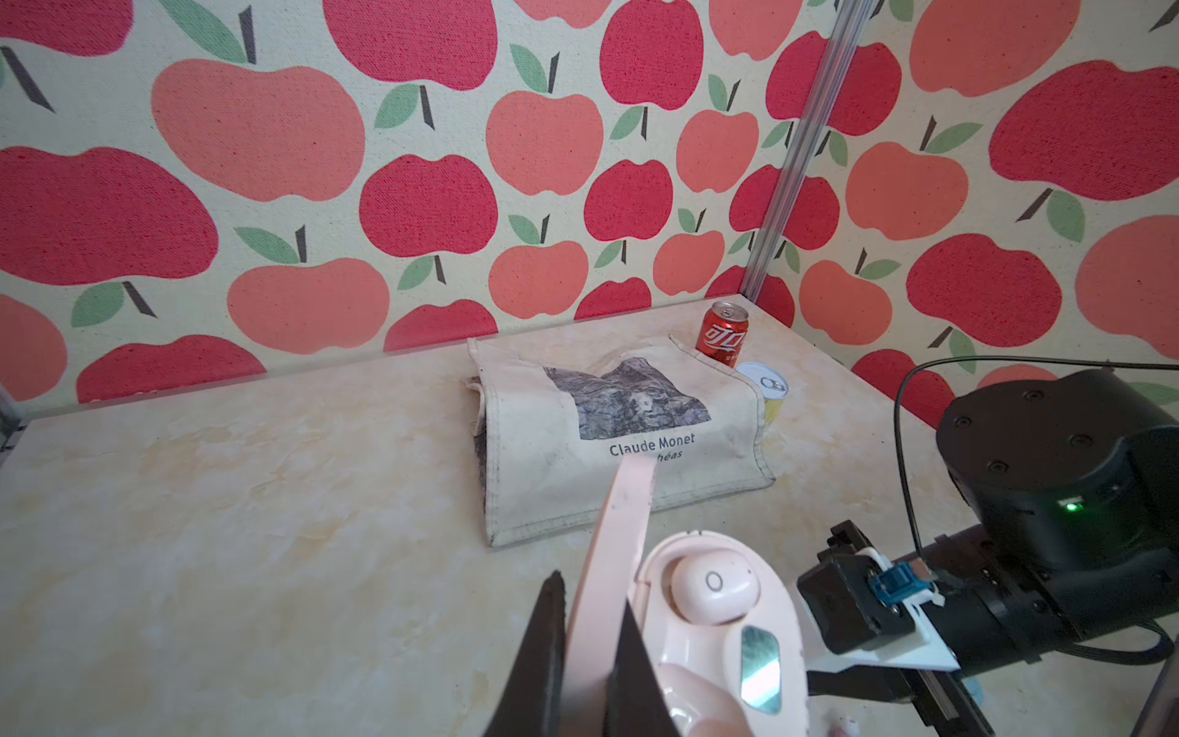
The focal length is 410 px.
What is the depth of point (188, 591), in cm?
34.6
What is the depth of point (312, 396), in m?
0.534
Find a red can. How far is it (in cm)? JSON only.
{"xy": [726, 320], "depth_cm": 59.5}
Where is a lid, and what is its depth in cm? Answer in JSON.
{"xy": [759, 372], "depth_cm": 59.7}
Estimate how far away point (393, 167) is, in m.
0.535
